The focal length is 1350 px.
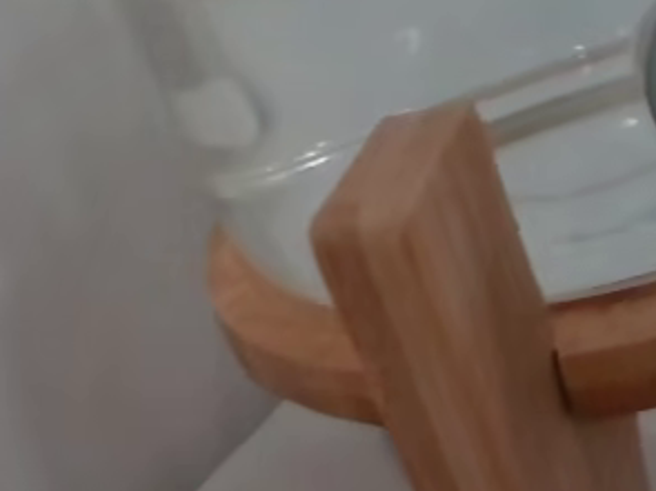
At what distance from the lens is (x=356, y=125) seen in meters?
0.206

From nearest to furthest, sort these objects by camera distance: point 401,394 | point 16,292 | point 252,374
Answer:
1. point 401,394
2. point 252,374
3. point 16,292

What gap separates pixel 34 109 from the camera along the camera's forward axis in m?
0.353

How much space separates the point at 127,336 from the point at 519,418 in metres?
0.212

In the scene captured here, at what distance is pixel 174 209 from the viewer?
394 mm

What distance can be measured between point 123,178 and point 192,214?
0.096 feet

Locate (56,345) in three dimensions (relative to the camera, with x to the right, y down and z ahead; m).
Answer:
(-0.073, 0.027, 0.361)

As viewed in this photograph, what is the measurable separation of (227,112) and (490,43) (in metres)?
0.049

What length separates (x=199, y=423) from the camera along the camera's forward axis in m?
0.404

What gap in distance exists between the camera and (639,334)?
196 millimetres

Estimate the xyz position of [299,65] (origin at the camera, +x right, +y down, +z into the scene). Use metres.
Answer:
(-0.004, -0.027, 0.205)

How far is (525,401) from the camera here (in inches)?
7.41

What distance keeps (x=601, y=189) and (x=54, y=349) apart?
19.8cm

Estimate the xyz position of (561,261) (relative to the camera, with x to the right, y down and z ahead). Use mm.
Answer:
(35, 2, 206)

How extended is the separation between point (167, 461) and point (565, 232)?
0.711ft

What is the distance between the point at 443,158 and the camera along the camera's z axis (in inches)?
6.88

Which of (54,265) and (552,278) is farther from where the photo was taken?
(54,265)

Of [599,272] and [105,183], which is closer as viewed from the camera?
[599,272]

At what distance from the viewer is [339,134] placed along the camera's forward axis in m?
0.209

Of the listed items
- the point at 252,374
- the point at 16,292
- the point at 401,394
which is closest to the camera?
the point at 401,394

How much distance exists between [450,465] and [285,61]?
0.067m

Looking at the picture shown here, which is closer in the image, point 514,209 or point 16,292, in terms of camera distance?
point 514,209

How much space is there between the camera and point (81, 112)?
365 mm
